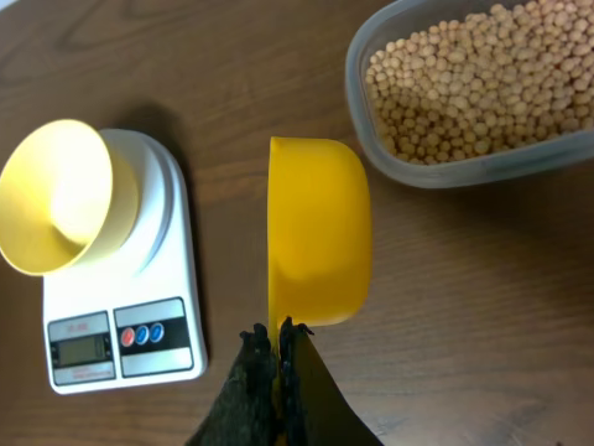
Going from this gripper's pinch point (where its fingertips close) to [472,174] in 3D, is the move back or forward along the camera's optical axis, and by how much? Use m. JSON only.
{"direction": "forward", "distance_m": 0.121}

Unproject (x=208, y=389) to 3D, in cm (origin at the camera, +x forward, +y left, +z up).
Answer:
(30.4, 6.8, -12.8)

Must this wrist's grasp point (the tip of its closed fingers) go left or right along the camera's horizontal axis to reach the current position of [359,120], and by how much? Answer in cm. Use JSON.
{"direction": "right", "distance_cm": 4.4}

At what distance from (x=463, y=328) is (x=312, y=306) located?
185 millimetres

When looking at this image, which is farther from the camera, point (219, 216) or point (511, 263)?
point (219, 216)

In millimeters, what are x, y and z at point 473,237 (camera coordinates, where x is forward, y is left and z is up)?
(274, -115, -9)

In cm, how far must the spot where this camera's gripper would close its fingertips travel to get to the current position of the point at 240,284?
22.3

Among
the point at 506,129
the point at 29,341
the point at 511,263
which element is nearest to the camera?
the point at 506,129

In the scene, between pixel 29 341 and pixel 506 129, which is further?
pixel 29 341

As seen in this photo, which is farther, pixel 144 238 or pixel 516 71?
pixel 144 238

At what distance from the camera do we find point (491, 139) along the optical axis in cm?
23.4

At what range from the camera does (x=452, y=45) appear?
0.251m

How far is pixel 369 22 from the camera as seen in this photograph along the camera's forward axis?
24.6cm

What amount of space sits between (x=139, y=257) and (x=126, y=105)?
171 millimetres

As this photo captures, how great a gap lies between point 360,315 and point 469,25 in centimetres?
19.6

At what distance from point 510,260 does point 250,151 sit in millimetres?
206

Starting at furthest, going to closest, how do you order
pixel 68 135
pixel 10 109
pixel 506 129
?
pixel 10 109 > pixel 68 135 > pixel 506 129

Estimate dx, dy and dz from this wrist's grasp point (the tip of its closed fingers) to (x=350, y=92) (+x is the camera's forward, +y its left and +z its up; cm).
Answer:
(14.7, -3.9, 11.2)

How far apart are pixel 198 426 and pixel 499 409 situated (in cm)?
20.7

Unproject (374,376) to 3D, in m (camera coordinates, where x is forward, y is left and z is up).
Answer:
(0.274, -0.051, -0.102)

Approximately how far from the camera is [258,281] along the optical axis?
310 mm

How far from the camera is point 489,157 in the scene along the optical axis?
0.209m

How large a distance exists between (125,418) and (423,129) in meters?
0.314

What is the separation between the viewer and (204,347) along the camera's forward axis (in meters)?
0.303

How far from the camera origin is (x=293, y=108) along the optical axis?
33.2cm

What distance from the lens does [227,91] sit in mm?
356

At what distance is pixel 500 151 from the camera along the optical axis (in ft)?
0.757
